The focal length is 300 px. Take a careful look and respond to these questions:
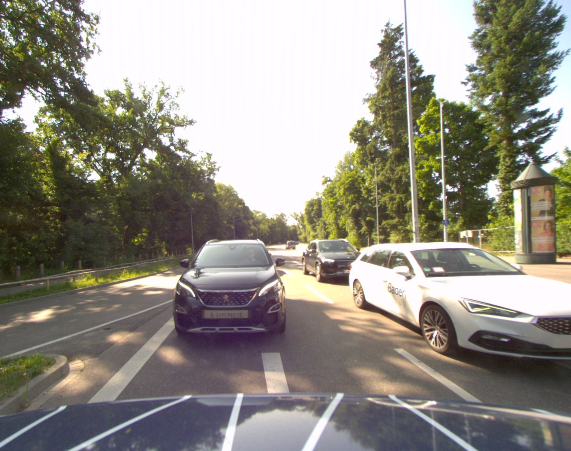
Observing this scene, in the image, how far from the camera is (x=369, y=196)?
156ft

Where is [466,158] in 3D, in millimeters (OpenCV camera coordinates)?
(17341, -6422, 32937)

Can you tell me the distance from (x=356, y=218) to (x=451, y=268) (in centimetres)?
4877

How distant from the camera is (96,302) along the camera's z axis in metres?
8.62

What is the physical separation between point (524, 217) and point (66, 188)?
97.8 ft

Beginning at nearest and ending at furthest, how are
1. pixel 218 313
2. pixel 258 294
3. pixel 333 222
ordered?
pixel 218 313 < pixel 258 294 < pixel 333 222

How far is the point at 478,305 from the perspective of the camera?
383 centimetres

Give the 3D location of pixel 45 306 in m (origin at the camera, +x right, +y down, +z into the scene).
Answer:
(-7.71, 2.59, 8.24)

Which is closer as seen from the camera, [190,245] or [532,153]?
[532,153]

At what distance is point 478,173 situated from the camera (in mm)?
32436

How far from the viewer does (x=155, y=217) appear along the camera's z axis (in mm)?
30409

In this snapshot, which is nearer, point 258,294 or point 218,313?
point 218,313

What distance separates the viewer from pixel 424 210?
1512 inches

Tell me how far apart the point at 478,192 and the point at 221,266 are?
3281 cm

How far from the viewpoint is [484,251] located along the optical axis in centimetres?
2648

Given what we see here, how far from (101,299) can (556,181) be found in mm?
21781

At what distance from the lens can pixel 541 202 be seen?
1726 cm

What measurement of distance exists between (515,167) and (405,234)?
44.9ft

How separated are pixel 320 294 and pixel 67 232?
18.1 metres

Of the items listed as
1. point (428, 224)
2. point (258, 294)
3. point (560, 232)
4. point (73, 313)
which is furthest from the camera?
point (428, 224)

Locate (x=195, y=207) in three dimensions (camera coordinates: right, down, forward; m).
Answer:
(-11.85, -2.22, 36.88)

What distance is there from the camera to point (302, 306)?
24.5 ft

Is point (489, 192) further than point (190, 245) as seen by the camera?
No
